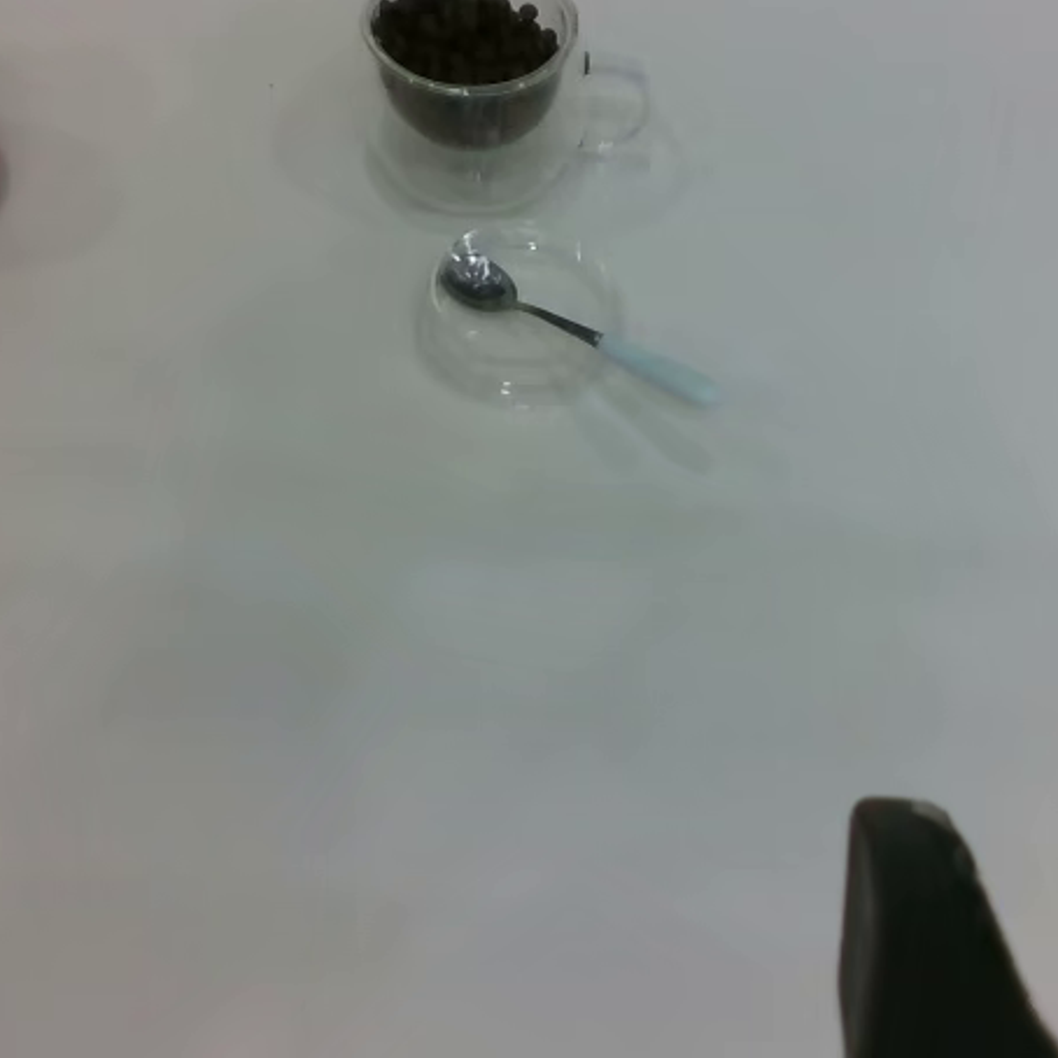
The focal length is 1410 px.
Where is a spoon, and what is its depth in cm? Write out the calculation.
Pixel: (474, 278)
Endpoints: (443, 263), (706, 407)
Size in the image = sqrt((706 - 443)^2 + (407 - 263)^2) = 300 px
True size ≈ 12.7 cm
Distance = focal length * true size / size in the image = 1410 * 12.7 / 300 = 59.7 cm
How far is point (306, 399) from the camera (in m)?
0.561
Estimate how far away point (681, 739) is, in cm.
49.6
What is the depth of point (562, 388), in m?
0.572
